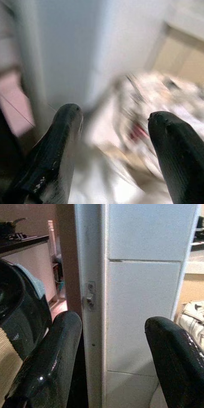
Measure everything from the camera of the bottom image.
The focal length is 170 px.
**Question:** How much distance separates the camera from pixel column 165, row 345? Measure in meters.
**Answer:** Depth: 0.076 meters.

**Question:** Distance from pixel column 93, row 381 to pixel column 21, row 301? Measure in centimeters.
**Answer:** I'd say 34.9 centimeters.

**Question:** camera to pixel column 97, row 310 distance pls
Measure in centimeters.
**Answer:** 34.5 centimeters from the camera.

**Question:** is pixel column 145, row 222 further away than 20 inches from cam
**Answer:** no

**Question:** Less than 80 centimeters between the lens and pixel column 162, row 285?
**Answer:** yes

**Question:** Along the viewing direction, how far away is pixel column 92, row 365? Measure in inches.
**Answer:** About 17.1 inches from the camera.

